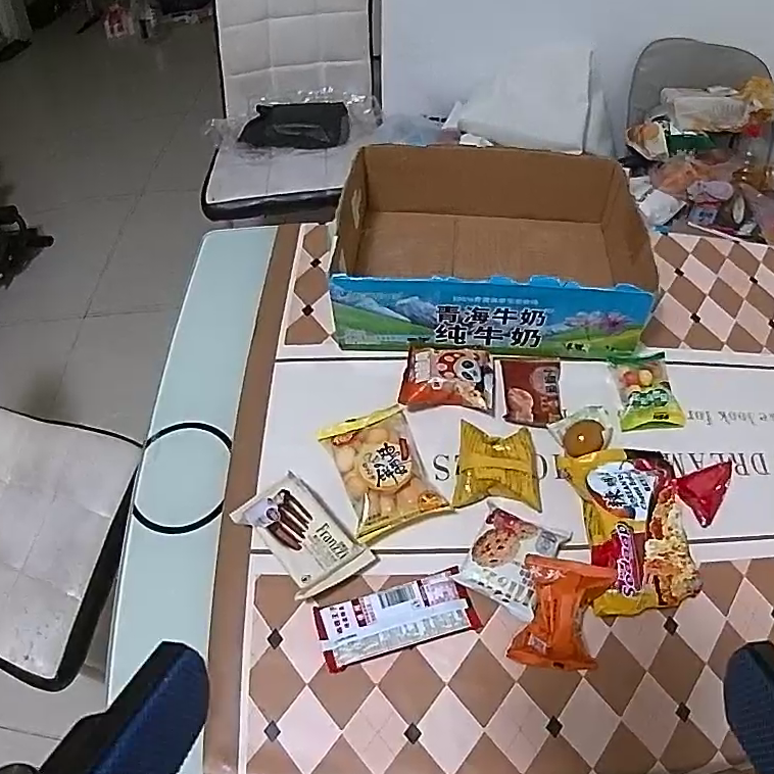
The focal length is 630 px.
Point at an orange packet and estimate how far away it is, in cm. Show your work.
Location: (565, 586)
Opposite edges: (552, 667), (571, 560)
Size in pixels = √((571 − 552)² + (667 − 560)²) = 109 px
Real size ≈ 9.5 cm
Depth = focal length × real size ÷ size in pixels = 630 × 9.5 ÷ 109 = 54.9 cm
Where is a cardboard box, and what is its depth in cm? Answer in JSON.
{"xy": [497, 249], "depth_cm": 71.3}
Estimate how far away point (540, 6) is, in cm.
107.0
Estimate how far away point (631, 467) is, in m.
0.594
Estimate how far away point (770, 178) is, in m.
1.191
